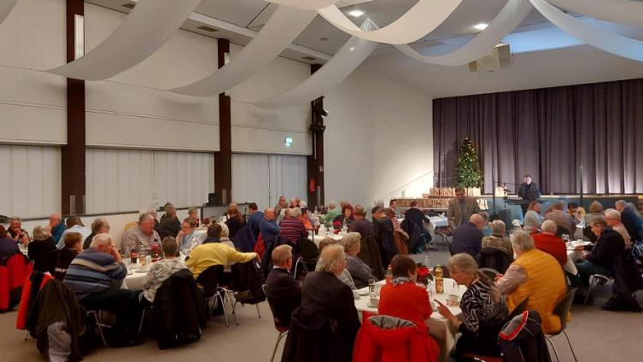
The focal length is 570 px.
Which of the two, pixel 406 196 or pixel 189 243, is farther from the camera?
pixel 406 196

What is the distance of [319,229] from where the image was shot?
32.4ft

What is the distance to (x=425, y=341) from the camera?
3.33 m

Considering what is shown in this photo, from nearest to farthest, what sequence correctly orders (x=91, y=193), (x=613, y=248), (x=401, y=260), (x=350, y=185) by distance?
(x=401, y=260) < (x=613, y=248) < (x=91, y=193) < (x=350, y=185)

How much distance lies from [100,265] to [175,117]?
6.66 m

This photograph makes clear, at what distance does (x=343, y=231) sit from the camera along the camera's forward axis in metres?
9.31

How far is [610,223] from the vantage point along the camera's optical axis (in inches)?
271

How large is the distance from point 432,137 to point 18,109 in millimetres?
13584

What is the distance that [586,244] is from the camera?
24.0 feet

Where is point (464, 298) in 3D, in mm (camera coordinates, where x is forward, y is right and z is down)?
(3699, 937, 767)

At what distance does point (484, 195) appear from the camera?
17.7 metres

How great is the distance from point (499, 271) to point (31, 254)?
5207mm

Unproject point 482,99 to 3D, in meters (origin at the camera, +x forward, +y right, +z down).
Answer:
(18.49, 5.23, -2.66)

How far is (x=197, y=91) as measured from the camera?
1040 cm

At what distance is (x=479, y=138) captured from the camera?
18.6 m

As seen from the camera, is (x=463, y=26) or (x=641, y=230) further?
(x=463, y=26)

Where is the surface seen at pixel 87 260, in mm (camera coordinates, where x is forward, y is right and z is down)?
(5133, -2137, 729)

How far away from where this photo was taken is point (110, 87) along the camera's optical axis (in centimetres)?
1014

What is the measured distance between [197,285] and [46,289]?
143 cm

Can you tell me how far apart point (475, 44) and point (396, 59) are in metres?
5.85

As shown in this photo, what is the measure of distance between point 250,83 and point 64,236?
312 inches

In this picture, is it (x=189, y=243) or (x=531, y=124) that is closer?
(x=189, y=243)

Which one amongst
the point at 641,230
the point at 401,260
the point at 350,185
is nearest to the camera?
the point at 401,260
